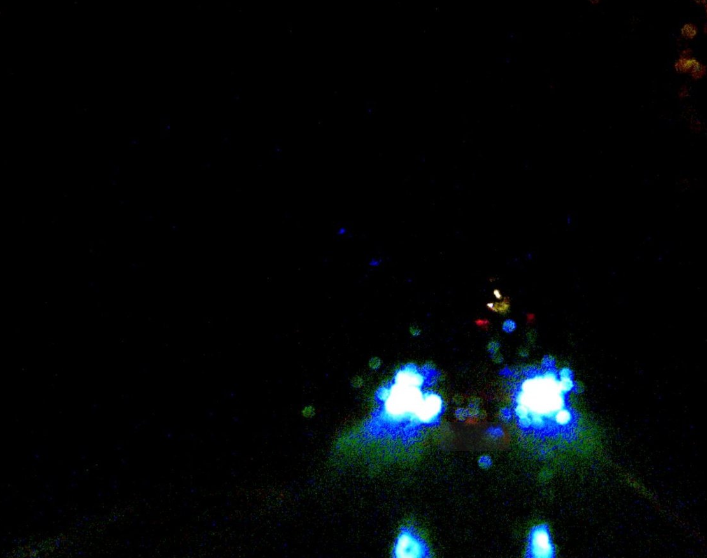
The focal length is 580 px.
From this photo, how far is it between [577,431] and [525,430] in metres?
3.76

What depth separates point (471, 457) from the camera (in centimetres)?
556

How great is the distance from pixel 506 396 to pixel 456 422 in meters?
0.64

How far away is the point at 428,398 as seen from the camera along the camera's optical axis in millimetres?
6049

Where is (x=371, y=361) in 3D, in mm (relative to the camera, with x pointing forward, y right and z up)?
(29012, 848, -4109)

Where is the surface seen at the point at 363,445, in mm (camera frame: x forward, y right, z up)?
(8809, 125, -2544)

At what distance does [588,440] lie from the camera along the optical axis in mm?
7975

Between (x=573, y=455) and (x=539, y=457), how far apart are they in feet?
6.03

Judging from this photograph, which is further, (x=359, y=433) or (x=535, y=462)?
(x=359, y=433)

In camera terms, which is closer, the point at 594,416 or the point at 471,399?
the point at 471,399

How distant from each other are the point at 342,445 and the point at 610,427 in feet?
14.6

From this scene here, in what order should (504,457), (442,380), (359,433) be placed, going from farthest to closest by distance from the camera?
(359,433) → (442,380) → (504,457)

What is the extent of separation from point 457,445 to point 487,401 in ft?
1.84

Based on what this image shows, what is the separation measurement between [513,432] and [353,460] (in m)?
2.73

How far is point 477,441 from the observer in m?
5.59

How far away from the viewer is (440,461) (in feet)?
18.9

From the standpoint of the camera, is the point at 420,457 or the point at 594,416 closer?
the point at 420,457

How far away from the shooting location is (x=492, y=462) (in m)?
5.51

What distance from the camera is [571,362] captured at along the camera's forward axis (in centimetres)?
2660

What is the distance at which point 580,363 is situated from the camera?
2617 centimetres

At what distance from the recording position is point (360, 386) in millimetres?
17828

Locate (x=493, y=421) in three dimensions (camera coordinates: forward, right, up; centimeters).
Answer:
(569, 140, -145)

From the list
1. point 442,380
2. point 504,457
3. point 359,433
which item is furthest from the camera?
point 359,433
